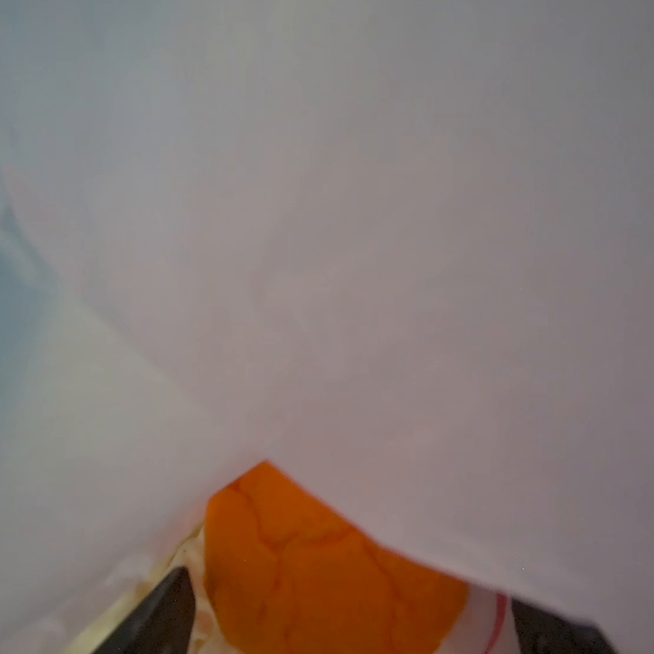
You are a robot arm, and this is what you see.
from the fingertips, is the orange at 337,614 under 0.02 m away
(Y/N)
Y
